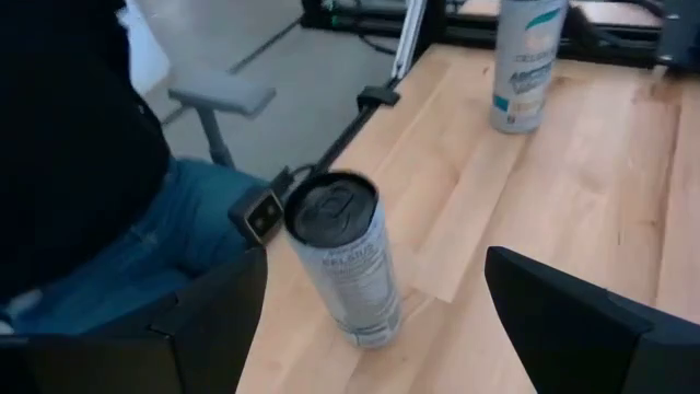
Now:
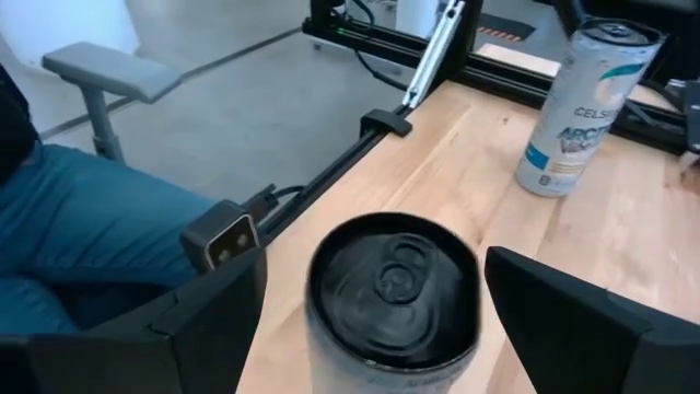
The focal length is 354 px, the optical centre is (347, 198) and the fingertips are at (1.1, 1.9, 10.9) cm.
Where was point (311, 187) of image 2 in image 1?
[320, 164]
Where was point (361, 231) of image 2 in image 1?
[316, 185]
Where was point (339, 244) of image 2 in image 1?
[301, 197]
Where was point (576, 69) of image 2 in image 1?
[507, 24]
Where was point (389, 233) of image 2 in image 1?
[332, 183]
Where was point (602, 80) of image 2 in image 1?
[528, 30]
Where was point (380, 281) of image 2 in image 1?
[323, 209]
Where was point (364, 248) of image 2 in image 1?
[315, 194]
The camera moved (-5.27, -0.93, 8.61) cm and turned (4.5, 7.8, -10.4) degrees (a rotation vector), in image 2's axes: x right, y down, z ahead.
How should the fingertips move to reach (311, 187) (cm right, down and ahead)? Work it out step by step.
Match in image 1: (320, 164)
Lens distortion: small
With the camera's turn undone = (320, 164) rotated by (-4.5, -7.8, 10.4) degrees = (275, 183)
Parallax in x = 275 - 311 = -36 px
Pixels from centre = 275 - 347 = -72 px
Depth = (focal length · move right - pixels from centre · move ahead) / parallax = (354 · (-5.27) - (-72) · 8.61) / (-36) = (-1865.58 - (-619.92)) / (-36) = -1245.66 / (-36) = 34.6 cm
Right of the camera = (x - centre x) · depth / focal length = (311 - 347) · 34.6 / 354 = -3.5 cm
Down from the camera = (y - centre y) · depth / focal length = (187 - 198) · 34.6 / 354 = -1.1 cm
Offset = (right, down, depth) - fingertips = (-3.5, -1.1, 34.6) - (1.1, 1.9, 10.9) = (-4.6, -3.0, 23.7) cm
Between the fingers? no
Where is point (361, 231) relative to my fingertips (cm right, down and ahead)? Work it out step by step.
Match in image 1: (316, 185)
Lens distortion: small
With the camera's turn undone = (316, 185) rotated by (-4.5, -7.8, 10.4) degrees = (267, 203)
Parallax in x = 267 - 361 = -94 px
Pixels from centre = 267 - 347 = -80 px
Depth = (focal length · move right - pixels from centre · move ahead) / parallax = (354 · (-5.27) - (-80) · 8.61) / (-94) = (-1865.58 - (-688.8)) / (-94) = -1176.78 / (-94) = 12.5 cm
Right of the camera = (x - centre x) · depth / focal length = (361 - 347) · 12.5 / 354 = 0.5 cm
Down from the camera = (y - centre y) · depth / focal length = (231 - 198) · 12.5 / 354 = 1.2 cm
Offset = (right, down, depth) - fingertips = (0.5, 1.2, 12.5) - (1.1, 1.9, 10.9) = (-0.6, -0.7, 1.6) cm
Between the fingers? no
